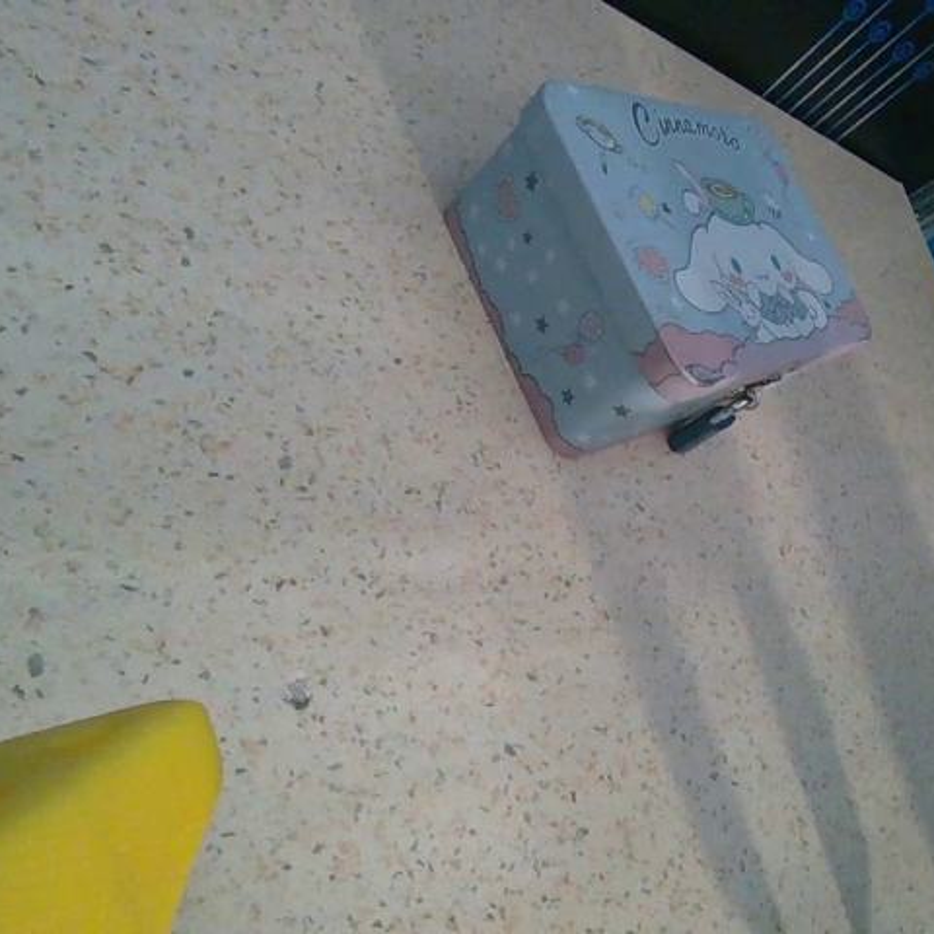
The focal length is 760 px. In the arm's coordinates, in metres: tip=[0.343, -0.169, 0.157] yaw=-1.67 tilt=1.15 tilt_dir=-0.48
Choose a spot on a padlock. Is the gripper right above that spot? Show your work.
Padlock: pixel (701, 425)
Spot straight below the gripper: (225, 827)
Error right in the picture ≈ 0.162 m
Error up in the picture ≈ 0.177 m
Picture right, in the arm's axes = (cos(yaw), sin(yaw)) = (cos(-1.67), sin(-1.67)) = (-0.099, -0.995)
Picture up, in the arm's axes = (-sin(yaw), cos(yaw)) = (0.995, -0.099)
Move = error right × picture right + error up × picture up = 0.162 × (-0.099, -0.995) + 0.177 × (0.995, -0.099) = (0.160, -0.179) m
Goal = tip + move = (0.343, -0.169) + (0.160, -0.179) = (0.503, -0.348) m
Distance to move = √(0.160² + (-0.179)²) = 0.240 m
Lined up (within 0.02 m)? 0.240 ≥ 0.02, so no
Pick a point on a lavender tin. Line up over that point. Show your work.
Lavender tin: pixel (672, 253)
Spot straight below the gripper: (225, 827)
Error right in the picture ≈ 0.092 m
Error up in the picture ≈ 0.197 m
Picture right, in the arm's axes = (cos(yaw), sin(yaw)) = (cos(-1.67), sin(-1.67)) = (-0.099, -0.995)
Picture up, in the arm's axes = (-sin(yaw), cos(yaw)) = (0.995, -0.099)
Move = error right × picture right + error up × picture up = 0.092 × (-0.099, -0.995) + 0.197 × (0.995, -0.099) = (0.187, -0.111) m
Goal = tip + move = (0.343, -0.169) + (0.187, -0.111) = (0.530, -0.280) m
Distance to move = √(0.187² + (-0.111)²) = 0.217 m
Lined up already (within 0.02 m)? 0.217 ≥ 0.02, so no
